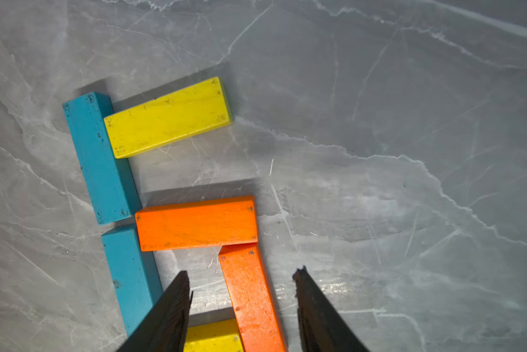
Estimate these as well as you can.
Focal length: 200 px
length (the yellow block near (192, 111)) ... 9.0 cm
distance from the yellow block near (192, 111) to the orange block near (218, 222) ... 7.4 cm
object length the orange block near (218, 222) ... 9.0 cm
